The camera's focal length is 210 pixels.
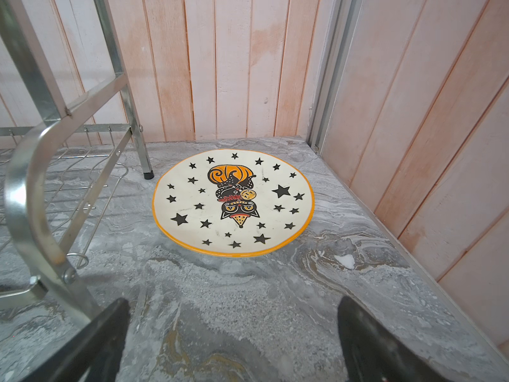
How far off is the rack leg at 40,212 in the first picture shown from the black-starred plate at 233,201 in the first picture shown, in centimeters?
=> 21.5
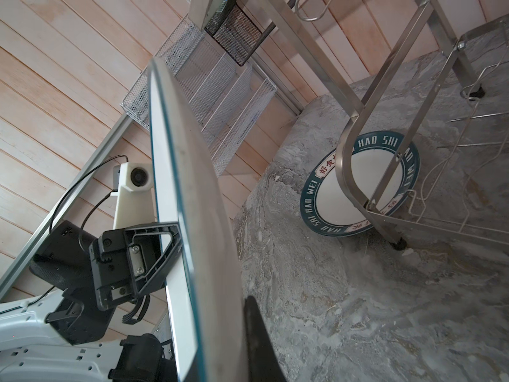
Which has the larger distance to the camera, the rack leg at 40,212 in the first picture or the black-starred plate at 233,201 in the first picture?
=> black-starred plate
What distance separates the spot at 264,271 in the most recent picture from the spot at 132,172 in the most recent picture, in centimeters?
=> 34.3
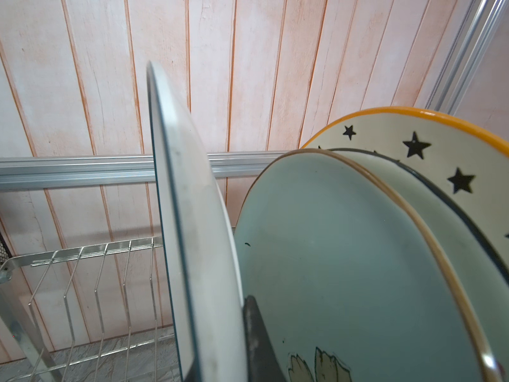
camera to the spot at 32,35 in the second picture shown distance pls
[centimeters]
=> 49.4
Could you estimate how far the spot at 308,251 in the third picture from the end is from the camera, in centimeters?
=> 26.8
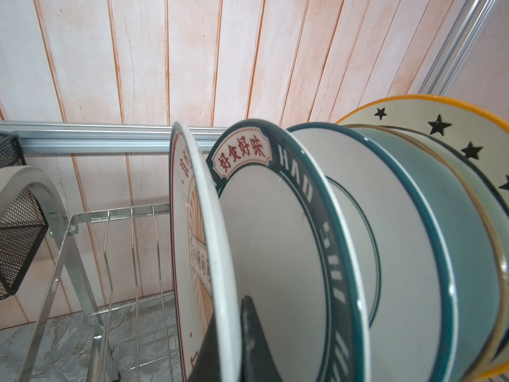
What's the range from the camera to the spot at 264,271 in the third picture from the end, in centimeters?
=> 46.6
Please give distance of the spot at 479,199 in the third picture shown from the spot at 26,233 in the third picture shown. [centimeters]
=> 51.4
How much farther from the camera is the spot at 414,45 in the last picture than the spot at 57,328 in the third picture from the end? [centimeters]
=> 19.5
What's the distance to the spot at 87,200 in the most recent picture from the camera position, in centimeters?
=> 34.3
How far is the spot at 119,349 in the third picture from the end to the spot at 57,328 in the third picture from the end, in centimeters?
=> 12.9
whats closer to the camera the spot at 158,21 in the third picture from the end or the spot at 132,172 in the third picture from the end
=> spot at 132,172 in the third picture from the end
